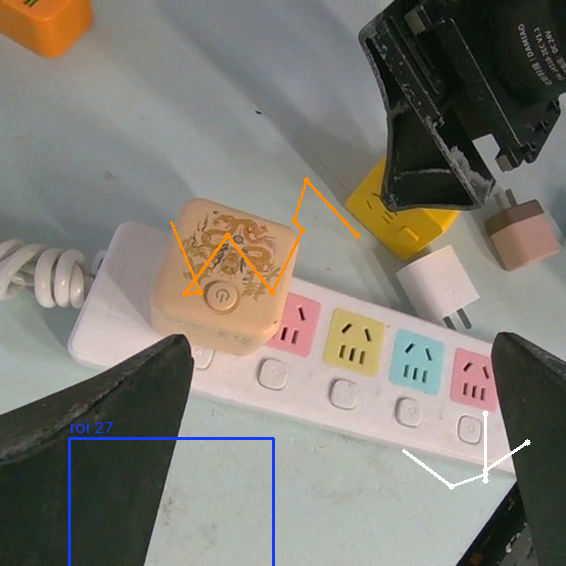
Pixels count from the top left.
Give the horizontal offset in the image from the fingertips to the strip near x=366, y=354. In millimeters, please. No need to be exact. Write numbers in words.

Right by twelve millimetres

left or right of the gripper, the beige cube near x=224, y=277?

Left

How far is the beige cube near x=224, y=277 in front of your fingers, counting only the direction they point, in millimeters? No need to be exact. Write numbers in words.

Sixty-two millimetres

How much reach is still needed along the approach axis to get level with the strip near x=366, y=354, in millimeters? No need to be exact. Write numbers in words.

Seventy-seven millimetres

